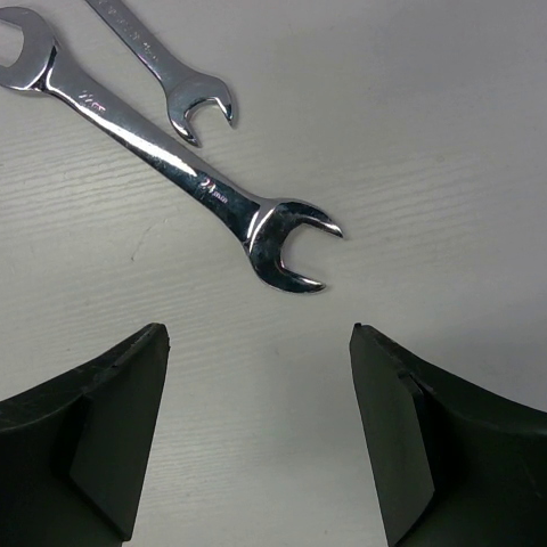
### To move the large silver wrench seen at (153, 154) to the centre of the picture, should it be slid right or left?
right

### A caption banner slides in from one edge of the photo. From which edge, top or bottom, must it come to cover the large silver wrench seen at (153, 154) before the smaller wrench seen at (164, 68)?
bottom

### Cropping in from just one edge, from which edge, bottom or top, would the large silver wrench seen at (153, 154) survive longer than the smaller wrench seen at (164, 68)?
top

